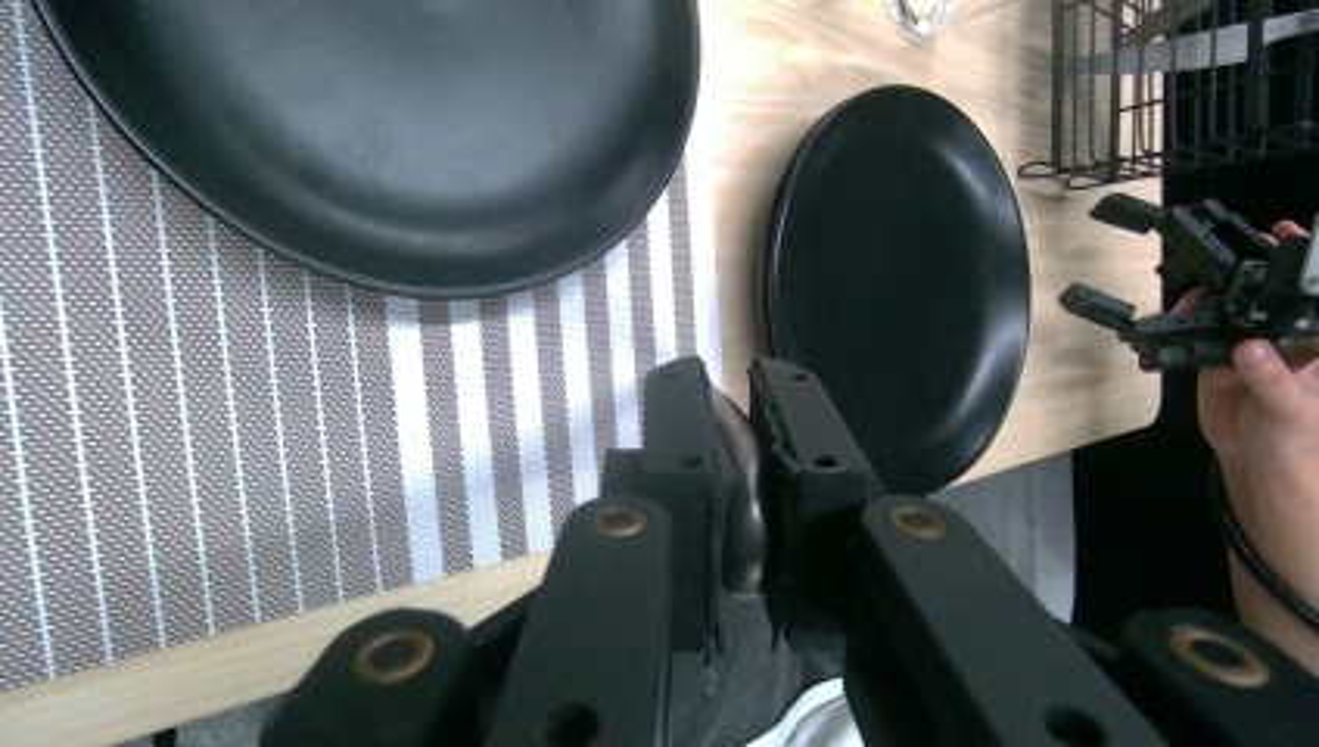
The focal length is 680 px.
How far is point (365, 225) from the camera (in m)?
0.225
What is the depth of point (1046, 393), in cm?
49.8
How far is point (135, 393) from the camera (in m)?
0.204
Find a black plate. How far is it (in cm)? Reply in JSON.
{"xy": [433, 141], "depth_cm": 24.2}
